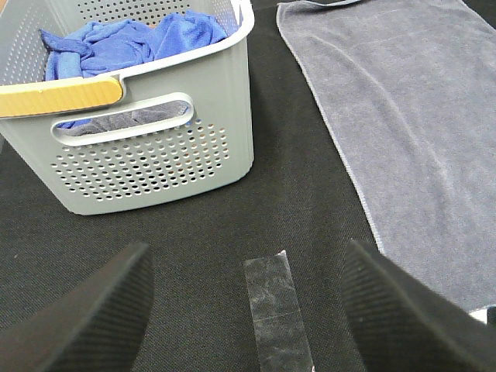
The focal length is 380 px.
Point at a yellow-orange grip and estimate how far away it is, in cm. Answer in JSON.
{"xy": [63, 97], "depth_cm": 29.4}
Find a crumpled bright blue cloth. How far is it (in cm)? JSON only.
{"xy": [131, 38], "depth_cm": 53.4}
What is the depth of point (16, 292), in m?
0.389
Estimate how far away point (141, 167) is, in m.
0.380
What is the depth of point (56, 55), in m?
0.521
